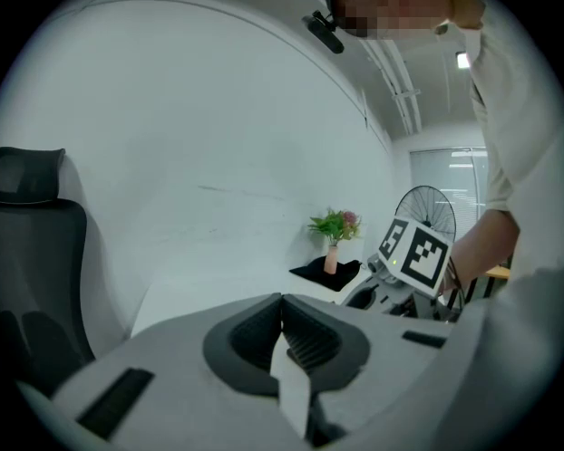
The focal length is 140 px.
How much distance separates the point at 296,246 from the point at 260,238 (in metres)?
0.194

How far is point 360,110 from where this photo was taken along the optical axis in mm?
1055

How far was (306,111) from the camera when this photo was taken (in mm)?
613

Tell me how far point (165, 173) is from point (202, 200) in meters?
0.138

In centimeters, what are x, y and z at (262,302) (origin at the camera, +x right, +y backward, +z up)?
(-1.4, -8.8, -5.5)

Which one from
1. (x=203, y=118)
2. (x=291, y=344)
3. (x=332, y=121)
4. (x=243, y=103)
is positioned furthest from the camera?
(x=332, y=121)

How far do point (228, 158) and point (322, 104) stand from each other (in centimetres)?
75.4

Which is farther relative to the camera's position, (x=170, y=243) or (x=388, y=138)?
(x=388, y=138)

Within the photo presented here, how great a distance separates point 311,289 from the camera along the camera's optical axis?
1.460ft

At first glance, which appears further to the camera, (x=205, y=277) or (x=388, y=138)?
(x=388, y=138)

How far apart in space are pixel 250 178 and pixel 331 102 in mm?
894

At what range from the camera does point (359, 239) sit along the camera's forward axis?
1.053 meters

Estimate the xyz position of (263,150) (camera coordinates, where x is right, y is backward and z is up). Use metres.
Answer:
(-0.073, -0.489, 0.290)

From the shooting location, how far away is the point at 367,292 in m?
0.173

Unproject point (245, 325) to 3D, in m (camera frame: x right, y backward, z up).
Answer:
(-0.020, -0.064, -0.055)

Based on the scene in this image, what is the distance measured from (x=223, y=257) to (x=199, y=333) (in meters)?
0.421

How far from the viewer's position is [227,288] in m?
0.392

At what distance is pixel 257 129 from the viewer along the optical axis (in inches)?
18.37

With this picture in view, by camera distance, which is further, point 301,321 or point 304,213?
point 304,213

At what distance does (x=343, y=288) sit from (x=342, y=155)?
2.694 ft

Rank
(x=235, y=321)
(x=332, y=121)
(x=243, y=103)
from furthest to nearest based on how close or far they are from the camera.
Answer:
1. (x=332, y=121)
2. (x=243, y=103)
3. (x=235, y=321)

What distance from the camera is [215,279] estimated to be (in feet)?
1.379

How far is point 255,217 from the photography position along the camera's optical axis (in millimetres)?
493
